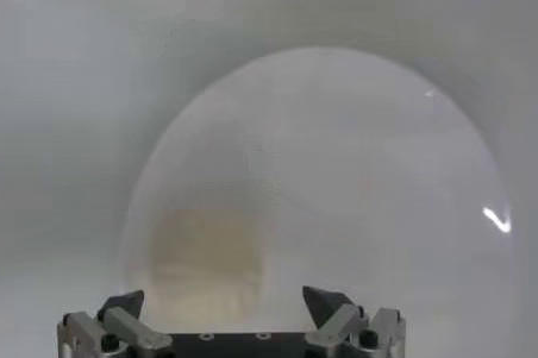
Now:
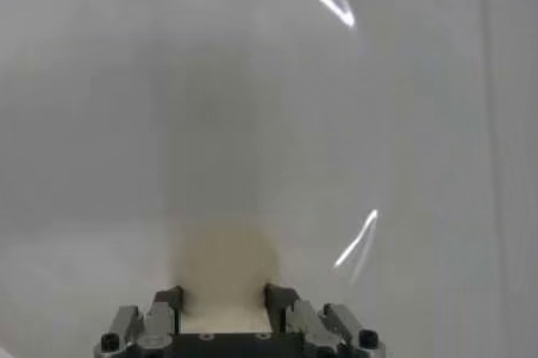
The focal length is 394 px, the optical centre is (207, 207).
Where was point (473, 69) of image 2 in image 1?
out of view
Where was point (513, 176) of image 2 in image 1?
out of view
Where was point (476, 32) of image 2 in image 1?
out of view
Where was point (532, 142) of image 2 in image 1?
out of view
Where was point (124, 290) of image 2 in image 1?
out of view
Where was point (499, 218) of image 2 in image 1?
out of view
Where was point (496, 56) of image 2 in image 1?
out of view
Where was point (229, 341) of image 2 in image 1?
on the gripper
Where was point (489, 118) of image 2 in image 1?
out of view
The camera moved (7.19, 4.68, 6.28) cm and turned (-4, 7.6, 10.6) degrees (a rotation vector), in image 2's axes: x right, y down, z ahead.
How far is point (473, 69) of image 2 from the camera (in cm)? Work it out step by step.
Match in image 1: out of view, so can't triangulate
Depth ≈ 34.1 cm
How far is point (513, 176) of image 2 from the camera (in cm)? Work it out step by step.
Match in image 1: out of view, so can't triangulate
Depth ≈ 35.4 cm
